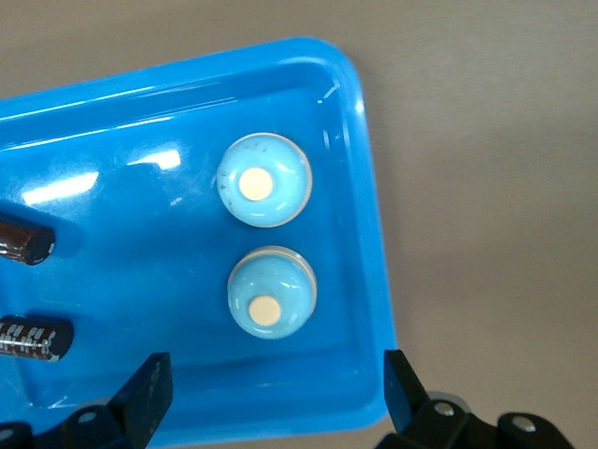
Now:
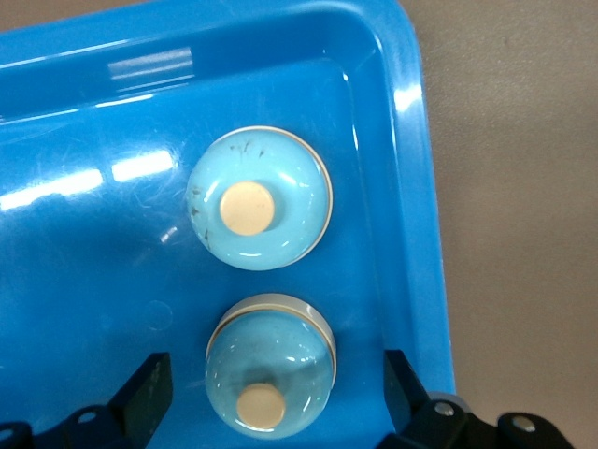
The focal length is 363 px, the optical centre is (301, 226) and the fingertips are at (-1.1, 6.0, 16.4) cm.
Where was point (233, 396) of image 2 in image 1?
[246, 304]
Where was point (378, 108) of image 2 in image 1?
[338, 122]
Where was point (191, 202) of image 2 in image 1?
[220, 181]
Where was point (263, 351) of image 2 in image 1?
[266, 277]
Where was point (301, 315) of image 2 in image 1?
[292, 258]
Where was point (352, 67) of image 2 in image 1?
[322, 95]
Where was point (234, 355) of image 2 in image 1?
[247, 280]
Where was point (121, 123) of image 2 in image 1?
[172, 131]
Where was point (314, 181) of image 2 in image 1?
[298, 169]
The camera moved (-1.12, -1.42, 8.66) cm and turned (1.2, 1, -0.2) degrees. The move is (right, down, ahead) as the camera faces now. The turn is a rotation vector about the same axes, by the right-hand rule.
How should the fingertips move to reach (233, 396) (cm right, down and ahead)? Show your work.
Same point in image 1: (246, 304)
Lens distortion: small
Corrected for the turn = (246, 304) rotated by (-1.2, -1, 0.2) degrees = (239, 312)
Parallax in y = 312 − 396 = -84 px
Pixels from centre = 312 − 226 = 86 px
Depth = (focal length × move down − pixels from centre × move ahead) ÷ parallax = (363 × (-1.42) − 86 × 8.66) ÷ (-84) = (-515.46 − 744.76) ÷ (-84) = -1260.22 ÷ (-84) = 15.0 cm
Right of the camera = (x − centre x) × depth ÷ focal length = (233 − 301) × 15.0 ÷ 363 = -2.8 cm
Down from the camera = (y − centre y) × depth ÷ focal length = (396 − 226) × 15.0 ÷ 363 = 7.0 cm
Offset = (right, down, depth) − fingertips = (-2.8, 7.0, 15.0) − (-1.1, 6.0, 16.4) = (-1.7, 1.0, -1.4) cm
Is that point where the fingertips would close? yes
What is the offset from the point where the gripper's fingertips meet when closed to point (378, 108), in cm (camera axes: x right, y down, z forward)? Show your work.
Same point in image 1: (338, 122)
Lens distortion: small
Corrected for the turn = (338, 122) rotated by (-1.2, -1, 0.2) degrees = (332, 130)
Parallax in x = 332 − 378 = -46 px
Pixels from centre = 332 − 301 = 31 px
Depth = (focal length × move right − pixels from centre × move ahead) ÷ parallax = (363 × (-1.12) − 31 × 8.66) ÷ (-46) = (-406.56 − 268.46) ÷ (-46) = -675.02 ÷ (-46) = 14.7 cm
Right of the camera = (x − centre x) × depth ÷ focal length = (378 − 301) × 14.7 ÷ 363 = 3.1 cm
Down from the camera = (y − centre y) × depth ÷ focal length = (108 − 226) × 14.7 ÷ 363 = -4.8 cm
Offset = (right, down, depth) − fingertips = (3.1, -4.8, 14.7) − (-1.1, 6.0, 16.4) = (4.2, -10.8, -1.7) cm
Is that point where the fingertips would close? no
